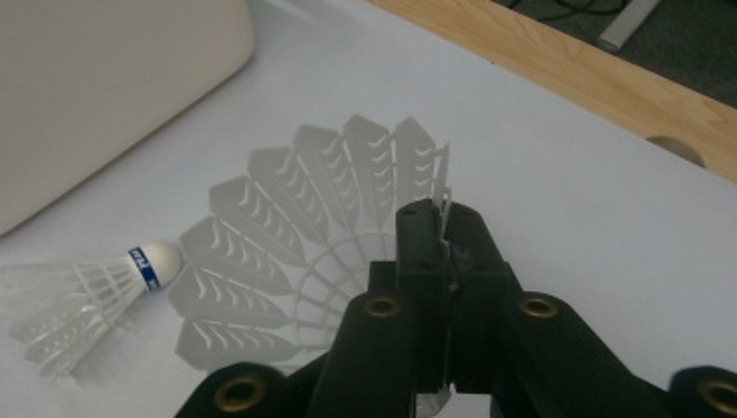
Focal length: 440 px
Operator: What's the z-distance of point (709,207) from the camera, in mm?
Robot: 276 mm.
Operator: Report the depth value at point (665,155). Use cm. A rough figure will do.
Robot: 30 cm.
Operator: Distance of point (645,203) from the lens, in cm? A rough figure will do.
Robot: 28 cm.
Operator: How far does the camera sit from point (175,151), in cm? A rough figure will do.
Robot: 31 cm.
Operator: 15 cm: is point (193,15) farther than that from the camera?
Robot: Yes.
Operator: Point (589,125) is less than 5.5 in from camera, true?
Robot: No.
